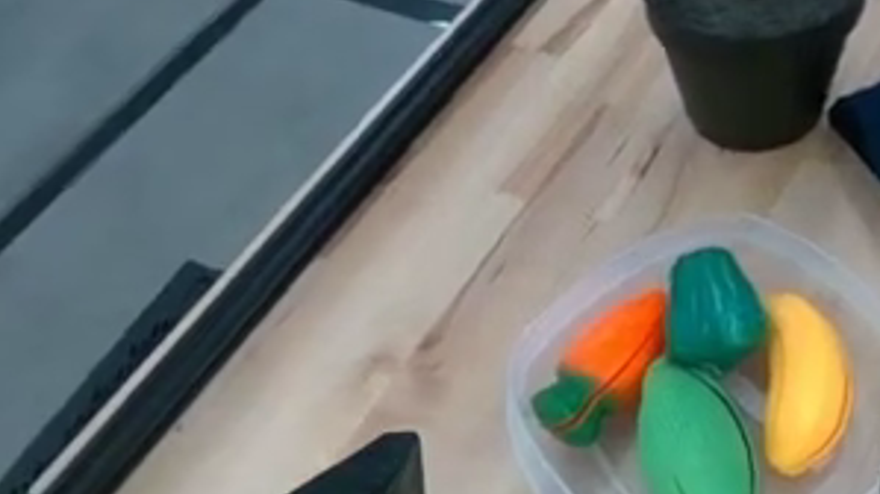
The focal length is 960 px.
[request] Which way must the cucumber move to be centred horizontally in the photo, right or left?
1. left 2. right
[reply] 1. left
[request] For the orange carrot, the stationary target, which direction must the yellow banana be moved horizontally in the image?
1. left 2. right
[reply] 1. left
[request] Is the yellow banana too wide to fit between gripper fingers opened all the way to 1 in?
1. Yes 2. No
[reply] 1. Yes
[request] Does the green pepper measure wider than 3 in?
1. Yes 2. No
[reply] 2. No
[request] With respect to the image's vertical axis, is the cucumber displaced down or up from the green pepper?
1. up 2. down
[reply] 2. down
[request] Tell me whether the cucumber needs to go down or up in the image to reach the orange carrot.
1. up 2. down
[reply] 1. up
